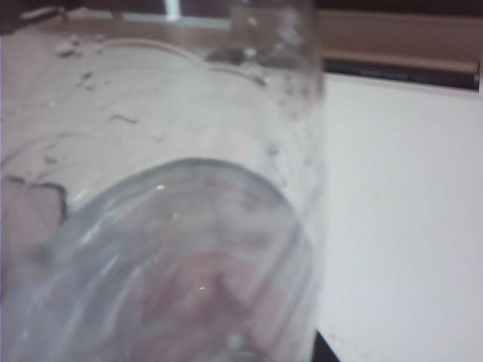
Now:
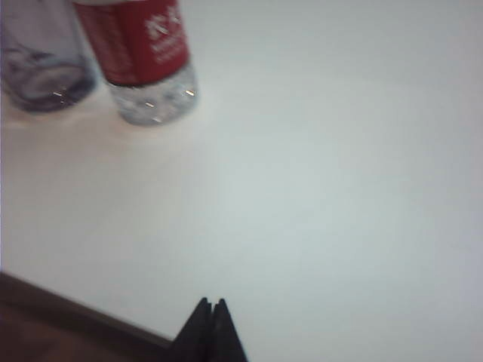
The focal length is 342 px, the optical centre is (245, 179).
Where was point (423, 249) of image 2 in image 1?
out of view
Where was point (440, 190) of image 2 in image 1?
out of view
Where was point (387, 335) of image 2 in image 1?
out of view
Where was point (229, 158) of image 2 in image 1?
out of view
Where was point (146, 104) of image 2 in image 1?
out of view
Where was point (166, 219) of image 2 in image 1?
out of view
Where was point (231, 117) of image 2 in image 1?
out of view
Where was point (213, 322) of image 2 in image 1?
on the gripper
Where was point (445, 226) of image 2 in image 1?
out of view
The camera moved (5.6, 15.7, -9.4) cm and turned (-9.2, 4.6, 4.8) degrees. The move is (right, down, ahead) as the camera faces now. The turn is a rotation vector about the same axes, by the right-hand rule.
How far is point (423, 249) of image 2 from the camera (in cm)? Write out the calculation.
In image 1: out of view, so can't triangulate
Depth by eye ~ 17.1 cm
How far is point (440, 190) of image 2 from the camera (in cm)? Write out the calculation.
In image 1: out of view, so can't triangulate
Depth by eye ~ 19.4 cm
